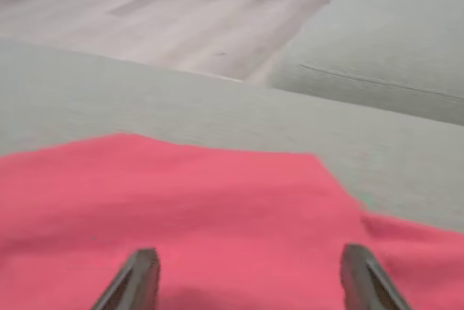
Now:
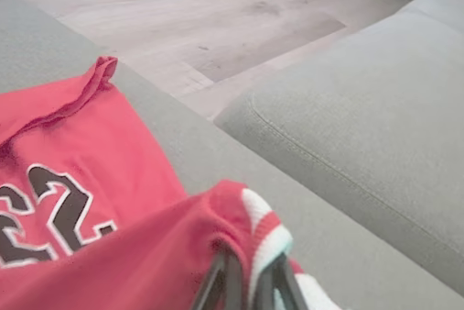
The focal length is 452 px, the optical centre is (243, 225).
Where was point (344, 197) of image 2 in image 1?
[438, 116]
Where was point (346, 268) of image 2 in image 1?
out of view
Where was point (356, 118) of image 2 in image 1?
[415, 29]
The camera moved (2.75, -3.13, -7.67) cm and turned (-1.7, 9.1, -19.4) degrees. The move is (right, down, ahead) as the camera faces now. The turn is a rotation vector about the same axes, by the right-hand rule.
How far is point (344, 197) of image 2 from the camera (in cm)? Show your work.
In image 1: (438, 116)
Lens distortion: small
With the camera's turn undone = (438, 116) rotated by (1.7, -9.1, 19.4) degrees = (385, 165)
Shift in x = 385 - 344 = 41 px
Pixels from centre = 385 - 243 = 142 px
Depth = (focal length * move right - pixels from centre * move ahead) / shift = (452 * 2.75 - 142 * (-7.67)) / 41 = (1243 - (-1089.14)) / 41 = 2332.14 / 41 = 56.9 cm
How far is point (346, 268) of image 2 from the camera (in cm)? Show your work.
In image 1: out of view, so can't triangulate
Depth by eye ~ 37.3 cm
